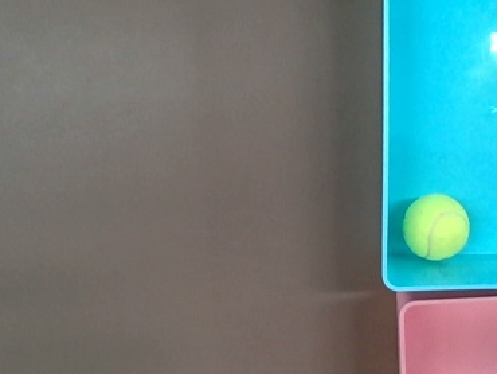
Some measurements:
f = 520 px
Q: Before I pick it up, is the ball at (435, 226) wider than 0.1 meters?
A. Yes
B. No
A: B
